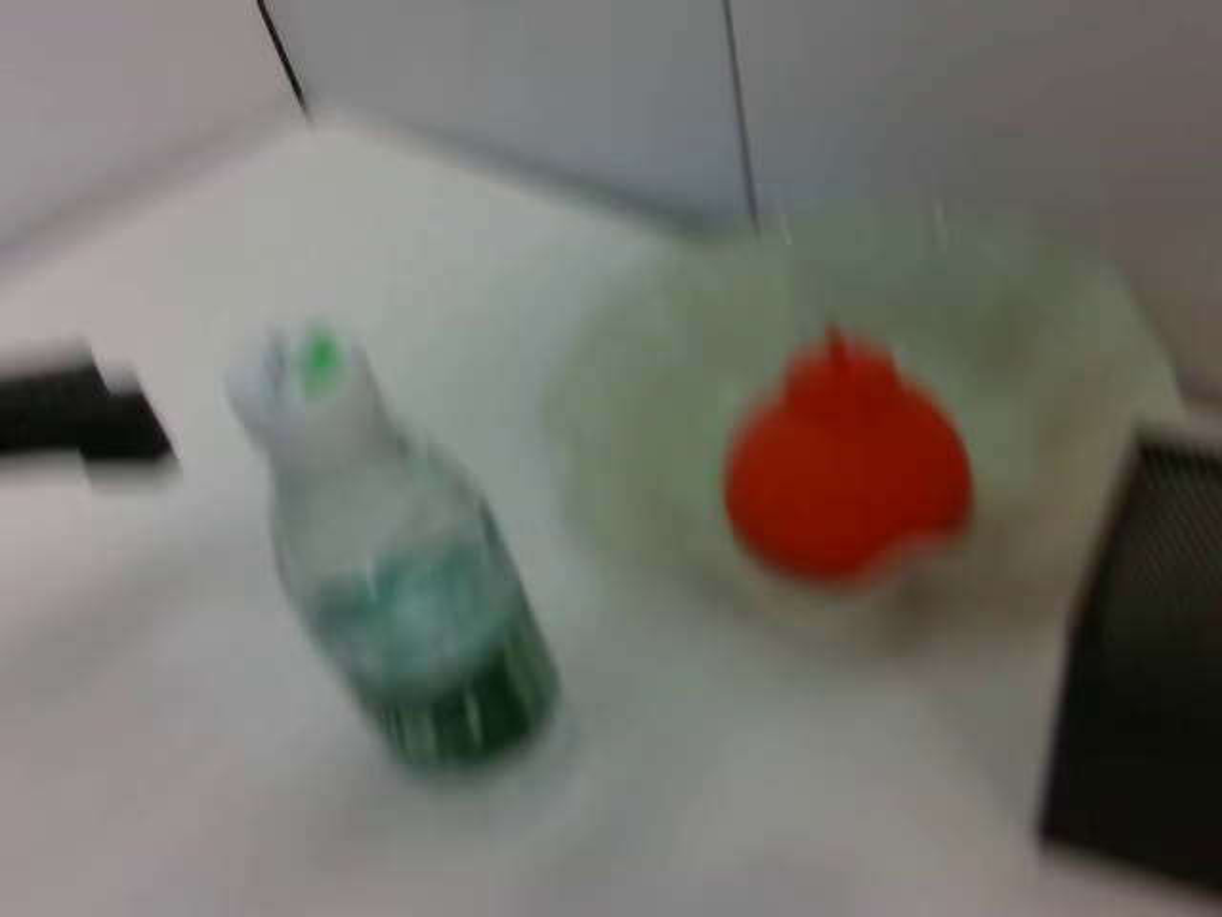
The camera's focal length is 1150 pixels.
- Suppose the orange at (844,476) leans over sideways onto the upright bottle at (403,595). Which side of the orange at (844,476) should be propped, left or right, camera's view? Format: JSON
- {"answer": "left"}
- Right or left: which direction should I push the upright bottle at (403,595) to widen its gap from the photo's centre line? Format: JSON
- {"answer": "left"}
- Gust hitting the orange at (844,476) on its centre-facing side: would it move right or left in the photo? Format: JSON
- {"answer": "right"}
